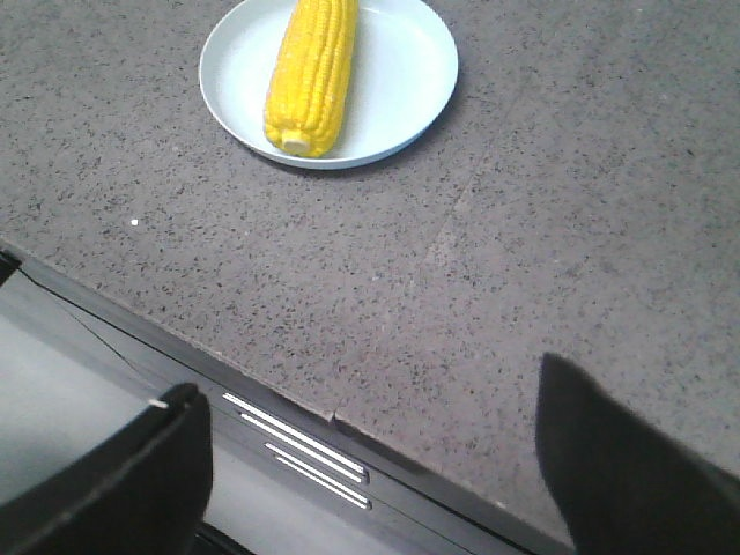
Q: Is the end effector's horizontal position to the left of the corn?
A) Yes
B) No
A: B)
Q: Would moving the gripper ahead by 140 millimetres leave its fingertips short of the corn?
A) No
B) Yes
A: B)
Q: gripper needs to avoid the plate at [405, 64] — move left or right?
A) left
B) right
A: A)
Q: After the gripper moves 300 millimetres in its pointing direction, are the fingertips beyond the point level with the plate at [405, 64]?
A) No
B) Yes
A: A)
